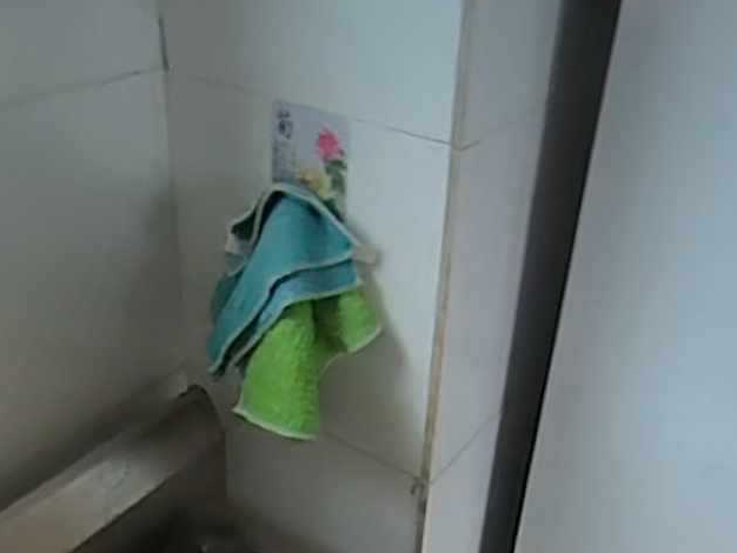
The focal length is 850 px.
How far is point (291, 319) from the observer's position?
61.7 centimetres

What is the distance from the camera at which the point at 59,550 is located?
731 millimetres

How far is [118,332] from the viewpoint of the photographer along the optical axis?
0.743m

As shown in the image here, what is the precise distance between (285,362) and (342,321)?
5.3cm

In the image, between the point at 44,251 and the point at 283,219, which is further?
the point at 44,251

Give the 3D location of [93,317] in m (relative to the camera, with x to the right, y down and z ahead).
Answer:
(-0.238, 0.035, 0.735)

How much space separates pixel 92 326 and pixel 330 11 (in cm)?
34.1

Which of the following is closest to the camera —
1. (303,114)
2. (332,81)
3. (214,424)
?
(303,114)

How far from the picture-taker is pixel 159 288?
2.414 ft

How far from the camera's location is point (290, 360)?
0.617 metres

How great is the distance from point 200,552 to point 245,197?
12.38 inches

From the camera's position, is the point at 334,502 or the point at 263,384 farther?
the point at 334,502

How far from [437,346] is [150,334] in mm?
268

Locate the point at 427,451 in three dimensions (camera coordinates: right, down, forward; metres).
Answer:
(0.047, 0.139, 0.677)

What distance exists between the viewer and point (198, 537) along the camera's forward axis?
0.740 meters

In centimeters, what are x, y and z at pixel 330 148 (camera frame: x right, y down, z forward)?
(-2.7, -9.0, 60.1)

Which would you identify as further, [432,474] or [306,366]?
[432,474]

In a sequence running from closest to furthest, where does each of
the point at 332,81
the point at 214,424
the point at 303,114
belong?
the point at 303,114
the point at 332,81
the point at 214,424

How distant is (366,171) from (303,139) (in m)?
0.053

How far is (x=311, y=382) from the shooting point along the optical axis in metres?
0.621

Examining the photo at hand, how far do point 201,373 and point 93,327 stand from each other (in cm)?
10.3

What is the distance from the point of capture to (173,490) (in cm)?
73.4

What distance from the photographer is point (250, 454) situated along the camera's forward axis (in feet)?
2.530
